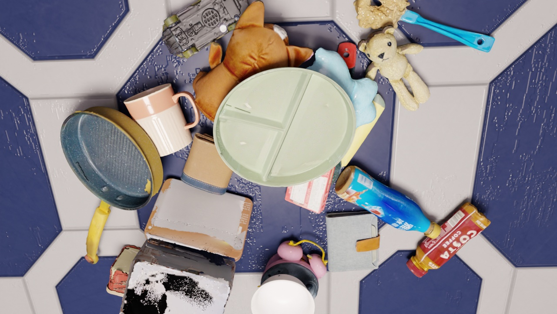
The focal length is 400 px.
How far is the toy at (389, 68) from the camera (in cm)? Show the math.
Opposite edges: (359, 41), (429, 97)
Real size across the line of sight: about 14.9 cm
Size in pixels = sqrt((429 - 359)^2 + (97 - 41)^2) = 90 px
Depth = focal length * real size / size in pixels = 400 * 14.9 / 90 = 66.2 cm
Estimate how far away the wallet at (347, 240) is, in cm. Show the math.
Opposite edges: (352, 212), (352, 270)
Real size across the line of sight: about 11.8 cm
Size in pixels = 270 - 212 = 58 px
Depth = focal length * real size / size in pixels = 400 * 11.8 / 58 = 81.4 cm
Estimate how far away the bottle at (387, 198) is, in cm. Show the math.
Opposite edges: (338, 176), (439, 232)
Real size across the line of sight: about 22.0 cm
Size in pixels = sqrt((439 - 338)^2 + (232 - 176)^2) = 115 px
Depth = focal length * real size / size in pixels = 400 * 22.0 / 115 = 76.5 cm
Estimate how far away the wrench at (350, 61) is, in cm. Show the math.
Opposite edges: (343, 42), (338, 175)
Real size across the line of sight: about 24.1 cm
Size in pixels = sqrt((343 - 338)^2 + (175 - 42)^2) = 133 px
Depth = focal length * real size / size in pixels = 400 * 24.1 / 133 = 72.5 cm
